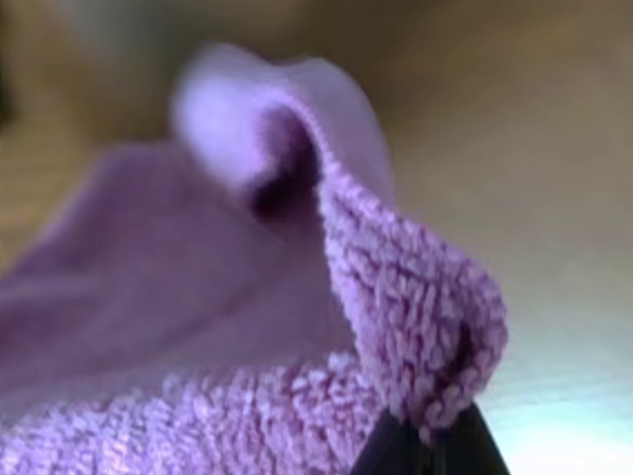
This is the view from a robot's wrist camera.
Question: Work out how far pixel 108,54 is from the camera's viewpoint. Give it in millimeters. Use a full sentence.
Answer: Pixel 108,54 appears at a camera distance of 404 mm.

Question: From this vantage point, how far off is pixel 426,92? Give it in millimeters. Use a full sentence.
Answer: Pixel 426,92 appears at a camera distance of 304 mm.

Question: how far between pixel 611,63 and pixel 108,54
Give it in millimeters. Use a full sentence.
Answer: Between pixel 611,63 and pixel 108,54, the distance is 267 mm.

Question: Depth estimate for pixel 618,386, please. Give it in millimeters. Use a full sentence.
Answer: The z-distance from the camera to pixel 618,386 is 268 mm.

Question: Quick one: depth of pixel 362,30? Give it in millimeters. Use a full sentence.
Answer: The distance between the lens and pixel 362,30 is 319 mm.

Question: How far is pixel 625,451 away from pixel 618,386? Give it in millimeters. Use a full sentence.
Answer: The segment joining pixel 625,451 and pixel 618,386 has a length of 25 mm.

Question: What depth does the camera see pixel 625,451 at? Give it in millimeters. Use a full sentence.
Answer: Pixel 625,451 appears at a camera distance of 269 mm.

